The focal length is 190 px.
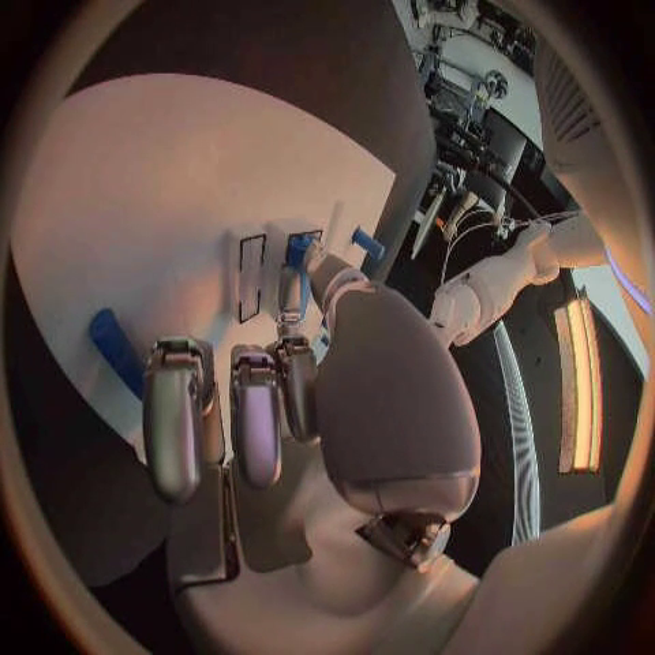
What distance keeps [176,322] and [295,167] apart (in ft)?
0.38

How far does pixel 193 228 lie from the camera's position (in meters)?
0.08

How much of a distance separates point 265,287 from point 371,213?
0.21 meters

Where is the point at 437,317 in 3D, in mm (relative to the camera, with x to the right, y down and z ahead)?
(232, -15, 330)

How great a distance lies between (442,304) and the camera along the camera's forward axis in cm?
33.1

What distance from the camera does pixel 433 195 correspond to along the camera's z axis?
1.24 metres

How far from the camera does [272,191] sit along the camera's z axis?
0.11 meters

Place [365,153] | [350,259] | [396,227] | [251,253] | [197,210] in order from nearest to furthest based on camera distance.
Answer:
[197,210] → [251,253] → [365,153] → [350,259] → [396,227]

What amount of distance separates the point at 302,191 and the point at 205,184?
0.08 m

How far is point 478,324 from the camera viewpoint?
1.004 ft

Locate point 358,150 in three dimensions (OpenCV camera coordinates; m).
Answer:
(0.036, -0.143, 0.152)

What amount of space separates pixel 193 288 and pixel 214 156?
0.06 m

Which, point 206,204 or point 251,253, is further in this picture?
point 251,253

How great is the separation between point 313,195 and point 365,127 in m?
0.09

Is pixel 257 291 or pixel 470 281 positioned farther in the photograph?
pixel 470 281

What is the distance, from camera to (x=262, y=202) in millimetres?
107

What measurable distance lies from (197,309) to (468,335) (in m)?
0.44

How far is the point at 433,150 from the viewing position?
1.242ft

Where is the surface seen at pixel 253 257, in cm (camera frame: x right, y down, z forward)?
(-4.4, -3.6, 11.0)

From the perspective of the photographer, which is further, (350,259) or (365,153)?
(350,259)

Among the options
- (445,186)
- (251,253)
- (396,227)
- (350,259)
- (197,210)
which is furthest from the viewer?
(445,186)

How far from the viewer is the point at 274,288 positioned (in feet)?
0.47

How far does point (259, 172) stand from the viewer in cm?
9.2
